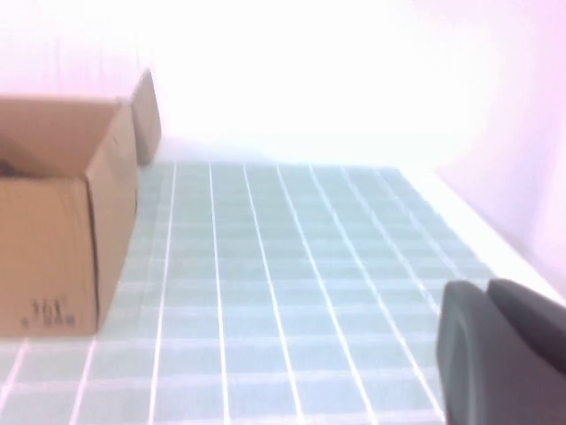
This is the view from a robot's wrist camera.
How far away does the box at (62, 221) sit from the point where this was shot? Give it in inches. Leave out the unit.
14.1

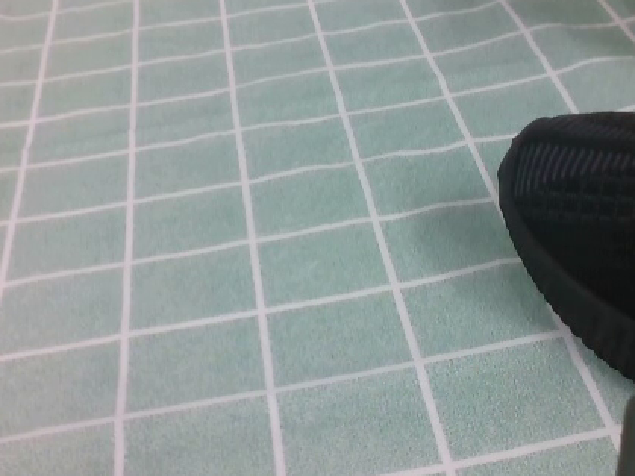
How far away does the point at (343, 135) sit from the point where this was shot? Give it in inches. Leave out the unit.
15.5

